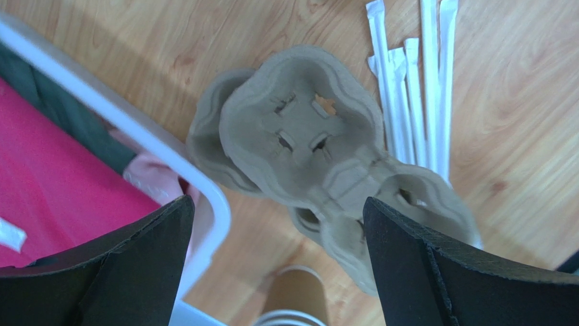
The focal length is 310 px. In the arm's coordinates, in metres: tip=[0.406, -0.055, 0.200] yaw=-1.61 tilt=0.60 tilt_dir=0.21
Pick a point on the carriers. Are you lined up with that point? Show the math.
Carriers: pixel (308, 136)
Going straight down, the gripper lands at: (304, 147)
Gap right in the picture ≈ 0.003 m
Gap up in the picture ≈ 0.010 m
Picture right, in the arm's axes = (cos(yaw), sin(yaw)) = (cos(-1.61), sin(-1.61)) = (-0.039, -0.999)
Picture up, in the arm's axes = (-sin(yaw), cos(yaw)) = (0.999, -0.039)
Move = gap right × picture right + gap up × picture up = 0.003 × (-0.039, -0.999) + 0.010 × (0.999, -0.039) = (0.010, -0.003) m
Target = tip + move = (0.406, -0.055) + (0.010, -0.003) = (0.416, -0.058) m
Distance to move = √(0.010² + (-0.003)²) = 0.010 m
Lined up (within 0.02 m)? 0.010 < 0.02, so yes
